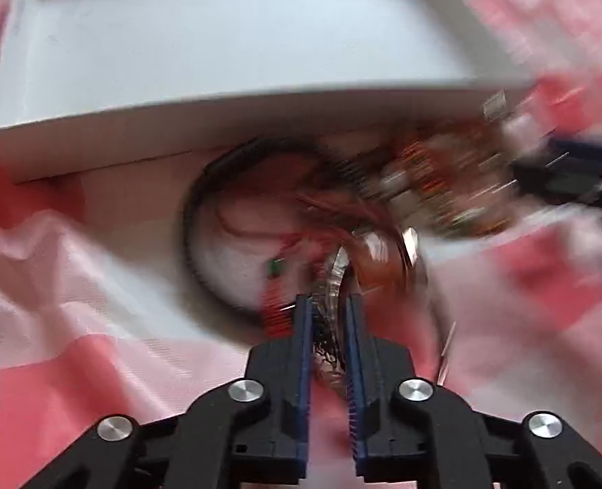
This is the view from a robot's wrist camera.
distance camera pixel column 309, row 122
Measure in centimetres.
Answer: 18.7 cm
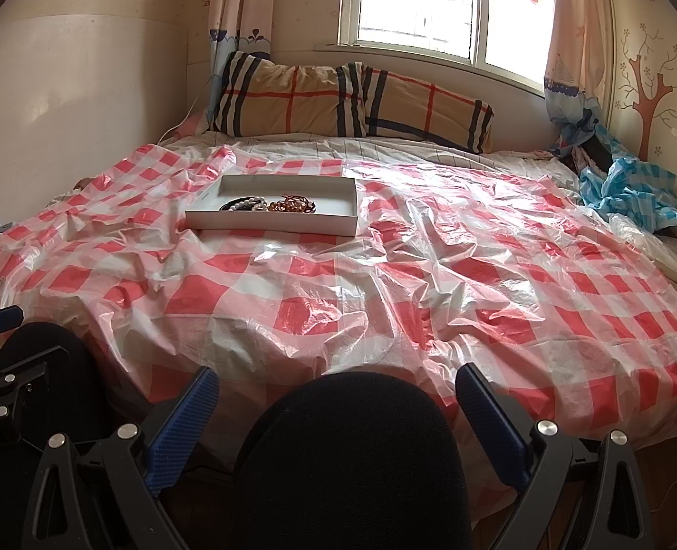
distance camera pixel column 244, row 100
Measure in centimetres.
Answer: 99.7 cm
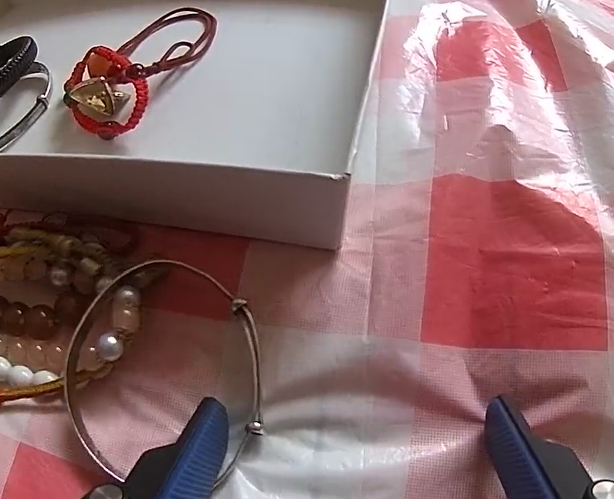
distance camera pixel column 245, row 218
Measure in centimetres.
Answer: 13.2 cm
